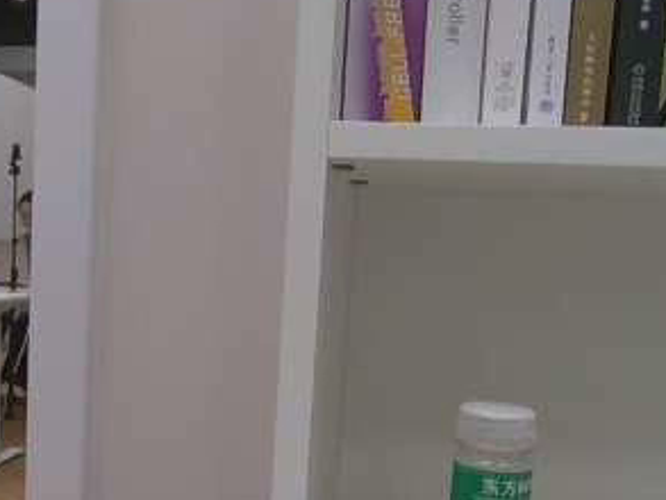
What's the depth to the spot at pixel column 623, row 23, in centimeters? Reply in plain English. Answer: Seen from the camera, the spot at pixel column 623, row 23 lies at a depth of 49.5 cm.
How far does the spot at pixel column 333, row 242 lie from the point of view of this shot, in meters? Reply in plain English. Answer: In this image, the depth of the spot at pixel column 333, row 242 is roughly 0.529 m.
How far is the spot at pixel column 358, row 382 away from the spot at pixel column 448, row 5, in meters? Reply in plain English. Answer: The spot at pixel column 358, row 382 and the spot at pixel column 448, row 5 sit about 0.302 m from each other.
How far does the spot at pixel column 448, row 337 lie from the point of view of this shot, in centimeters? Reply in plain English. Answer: The depth of the spot at pixel column 448, row 337 is 69.0 cm.
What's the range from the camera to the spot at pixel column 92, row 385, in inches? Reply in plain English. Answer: The camera sees the spot at pixel column 92, row 385 at a depth of 28.5 in.
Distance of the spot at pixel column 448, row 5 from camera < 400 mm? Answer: No
